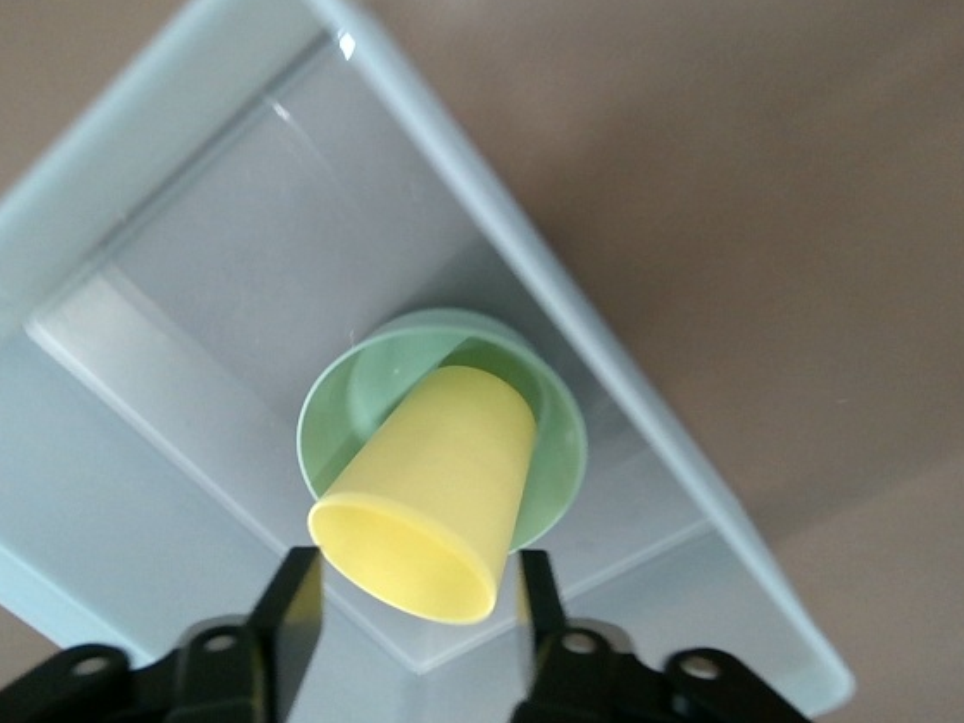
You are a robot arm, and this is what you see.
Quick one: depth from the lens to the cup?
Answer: Around 8.5 in.
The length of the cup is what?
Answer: Around 4.0 in.
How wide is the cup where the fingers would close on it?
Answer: Around 2.4 in.
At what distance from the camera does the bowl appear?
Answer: Around 12.4 in.
